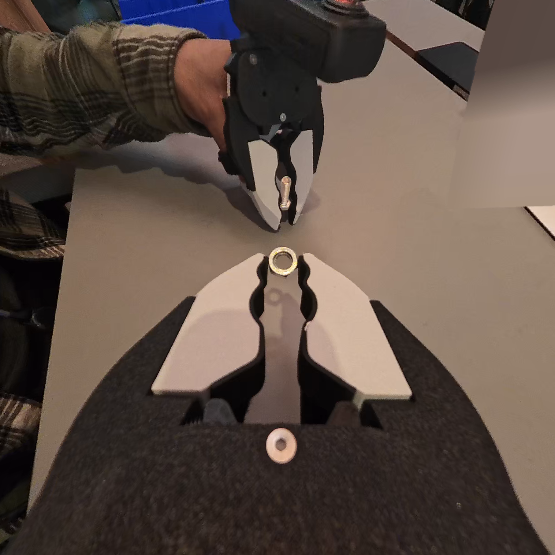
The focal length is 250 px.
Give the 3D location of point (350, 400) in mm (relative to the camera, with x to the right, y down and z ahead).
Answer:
(19, 32, 63)

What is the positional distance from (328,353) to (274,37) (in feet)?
0.584

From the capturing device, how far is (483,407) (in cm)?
18.5

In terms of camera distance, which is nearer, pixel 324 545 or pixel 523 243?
pixel 324 545

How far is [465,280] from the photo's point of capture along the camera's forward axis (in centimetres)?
23.4

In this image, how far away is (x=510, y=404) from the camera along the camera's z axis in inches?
7.28

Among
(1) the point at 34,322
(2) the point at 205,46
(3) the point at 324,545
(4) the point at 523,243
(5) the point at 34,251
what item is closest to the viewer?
(3) the point at 324,545

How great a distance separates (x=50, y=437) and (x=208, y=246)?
0.675 ft

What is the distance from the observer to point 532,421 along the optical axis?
0.587 feet

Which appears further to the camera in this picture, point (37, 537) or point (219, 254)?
point (219, 254)

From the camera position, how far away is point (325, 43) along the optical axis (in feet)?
0.388

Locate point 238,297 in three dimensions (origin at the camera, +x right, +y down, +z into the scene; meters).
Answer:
(-0.015, 0.008, 0.095)

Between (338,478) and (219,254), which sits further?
(219,254)

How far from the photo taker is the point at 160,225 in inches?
11.61

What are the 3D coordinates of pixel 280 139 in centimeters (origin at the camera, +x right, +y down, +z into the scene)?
(0.3, -13.2, 23.3)

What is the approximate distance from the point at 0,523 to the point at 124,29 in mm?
506

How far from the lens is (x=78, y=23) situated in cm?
156.5

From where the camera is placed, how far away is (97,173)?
0.347m

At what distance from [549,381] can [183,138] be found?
49.3 centimetres

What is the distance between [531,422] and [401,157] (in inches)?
11.85

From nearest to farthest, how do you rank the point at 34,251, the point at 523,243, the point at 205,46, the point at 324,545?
the point at 324,545
the point at 205,46
the point at 523,243
the point at 34,251

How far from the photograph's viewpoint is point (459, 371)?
19.8 centimetres

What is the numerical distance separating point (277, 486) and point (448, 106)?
1.650ft
